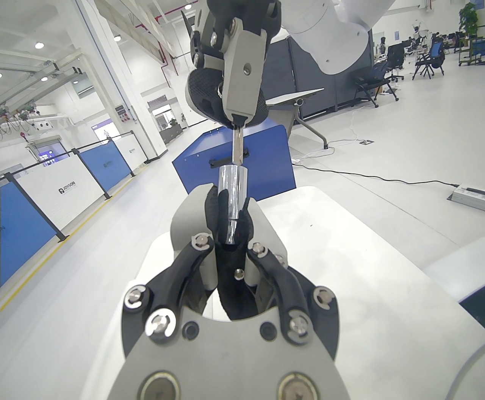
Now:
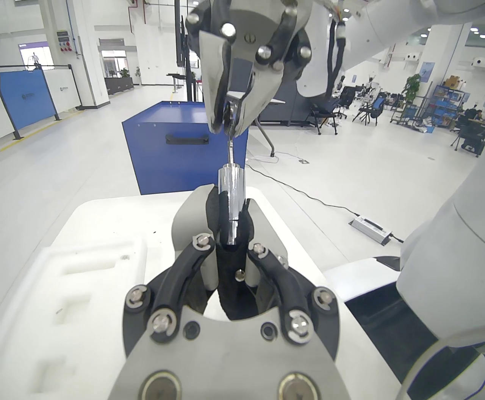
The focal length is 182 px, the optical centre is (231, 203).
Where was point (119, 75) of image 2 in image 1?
[169, 125]
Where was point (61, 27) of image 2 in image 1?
[117, 103]
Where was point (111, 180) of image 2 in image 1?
hidden
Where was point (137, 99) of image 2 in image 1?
[187, 140]
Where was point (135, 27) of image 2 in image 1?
[171, 82]
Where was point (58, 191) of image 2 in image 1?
[143, 231]
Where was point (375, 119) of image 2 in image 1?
[439, 69]
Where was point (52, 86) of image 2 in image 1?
[123, 151]
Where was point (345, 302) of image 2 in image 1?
[461, 300]
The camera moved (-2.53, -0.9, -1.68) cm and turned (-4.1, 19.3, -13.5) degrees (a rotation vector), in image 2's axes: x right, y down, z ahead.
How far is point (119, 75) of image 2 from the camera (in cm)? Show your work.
Match in image 1: (169, 125)
Lens distortion: too large to triangulate
Depth ≈ 597.3 cm
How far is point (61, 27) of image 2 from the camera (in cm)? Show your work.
Match in image 1: (117, 103)
Lens distortion: too large to triangulate
Depth ≈ 359.5 cm
